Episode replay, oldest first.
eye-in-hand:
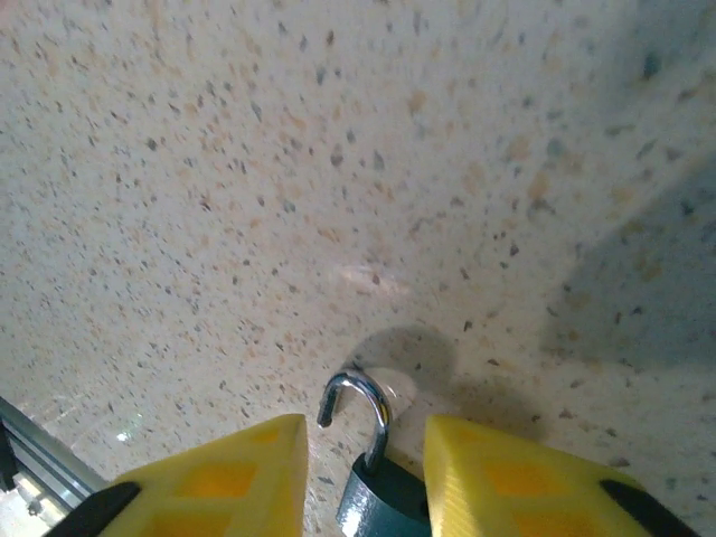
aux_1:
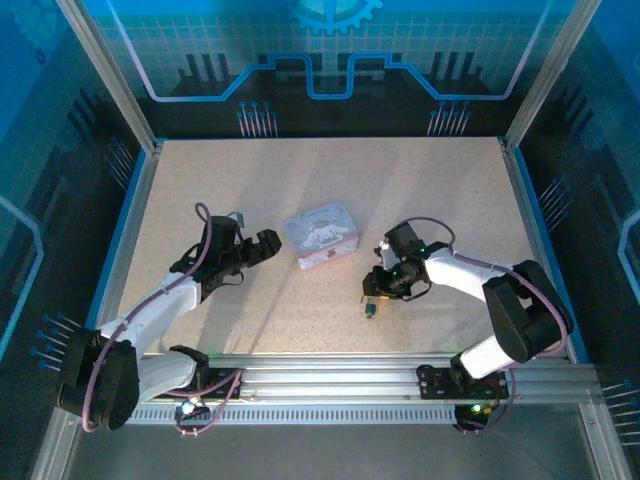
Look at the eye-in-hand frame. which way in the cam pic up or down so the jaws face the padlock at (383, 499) down
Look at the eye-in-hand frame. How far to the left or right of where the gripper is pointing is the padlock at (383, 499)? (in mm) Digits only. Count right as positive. 4
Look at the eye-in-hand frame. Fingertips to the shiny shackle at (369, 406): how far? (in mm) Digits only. 19
